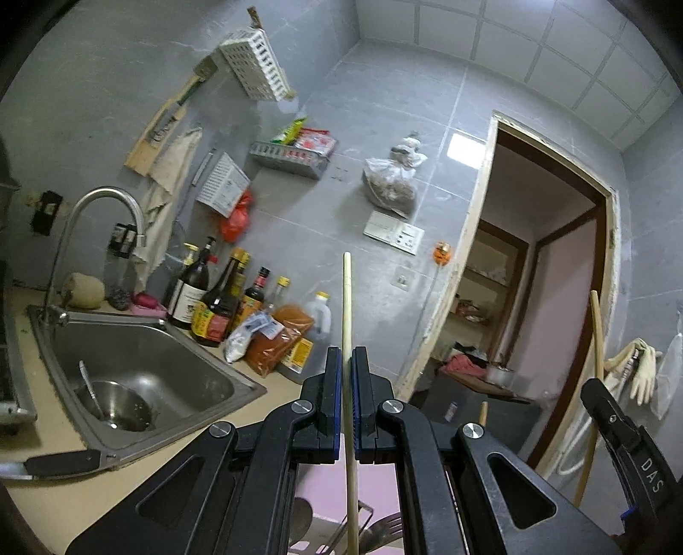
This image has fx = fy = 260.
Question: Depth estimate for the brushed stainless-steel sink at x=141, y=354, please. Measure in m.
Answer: 0.473 m

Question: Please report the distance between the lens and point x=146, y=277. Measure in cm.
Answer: 50.9 cm

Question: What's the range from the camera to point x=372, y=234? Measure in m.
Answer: 0.775 m

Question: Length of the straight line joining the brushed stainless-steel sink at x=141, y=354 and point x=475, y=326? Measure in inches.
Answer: 85.2 in

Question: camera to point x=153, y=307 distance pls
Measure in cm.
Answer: 56.8 cm

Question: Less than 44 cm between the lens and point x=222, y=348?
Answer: No

